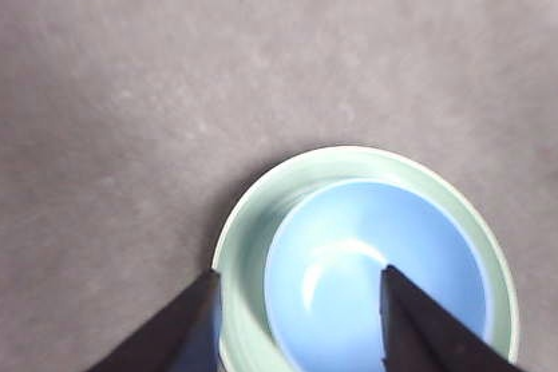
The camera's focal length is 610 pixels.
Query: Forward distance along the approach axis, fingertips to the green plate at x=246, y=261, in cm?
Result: 23.2 cm in the pointing direction.
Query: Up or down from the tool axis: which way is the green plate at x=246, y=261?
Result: You'd move down.
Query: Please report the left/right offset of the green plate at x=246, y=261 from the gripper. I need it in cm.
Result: About 3.7 cm left.
